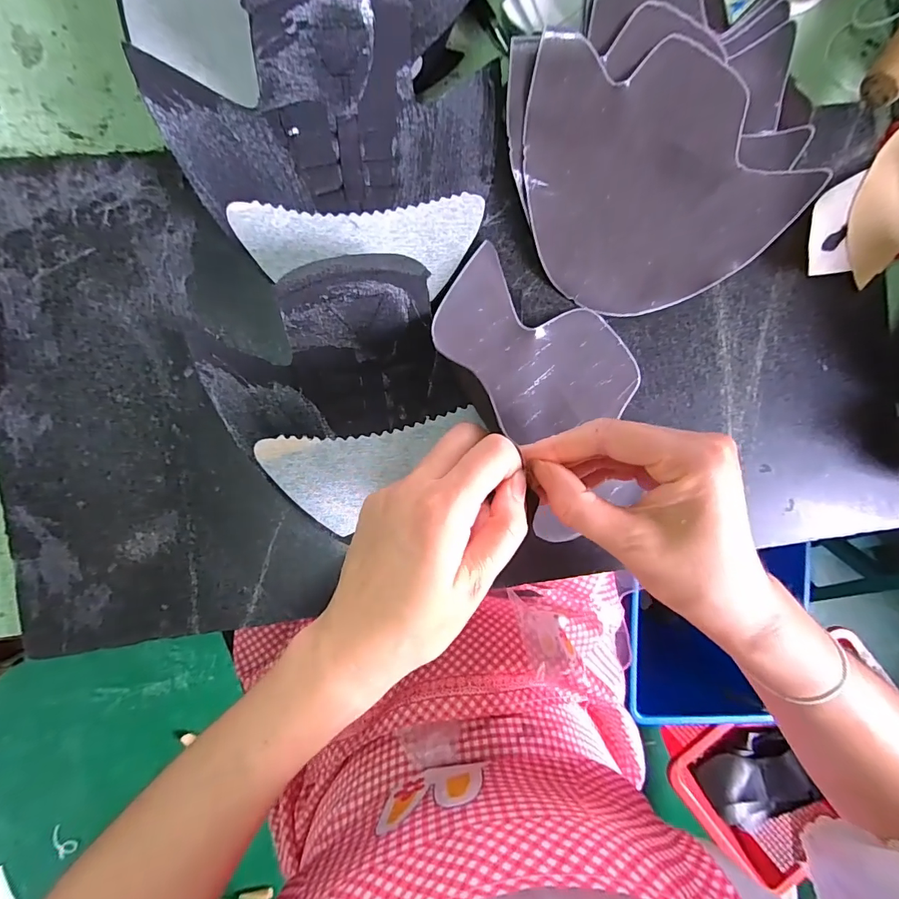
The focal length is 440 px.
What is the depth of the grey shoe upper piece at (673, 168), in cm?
28.0
